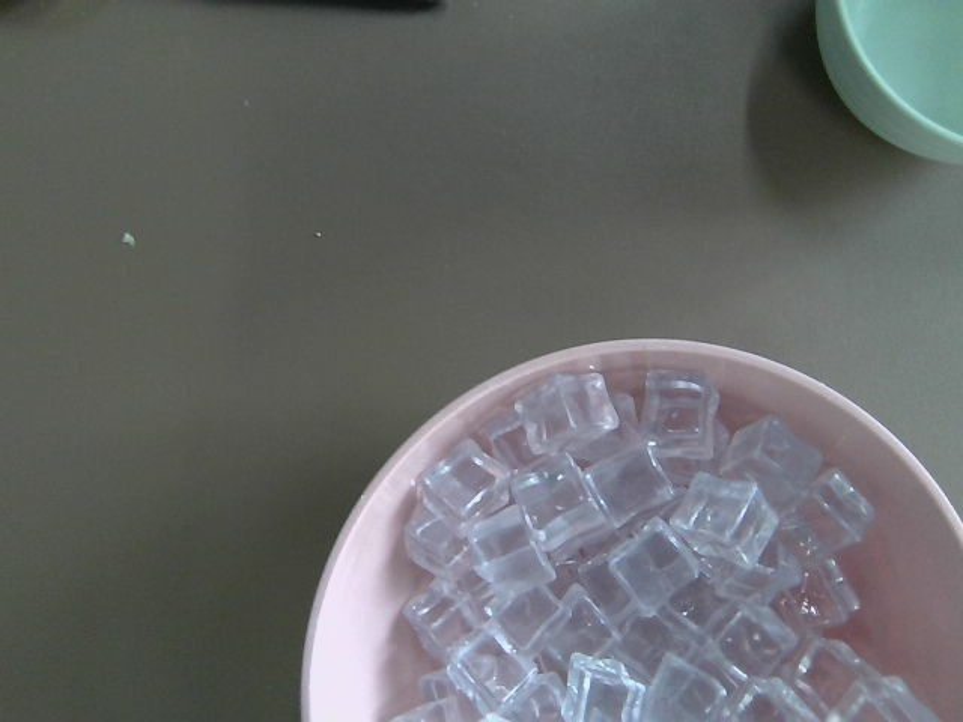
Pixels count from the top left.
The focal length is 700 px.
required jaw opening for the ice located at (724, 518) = 3.0 cm
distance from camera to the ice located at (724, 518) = 23.1 cm
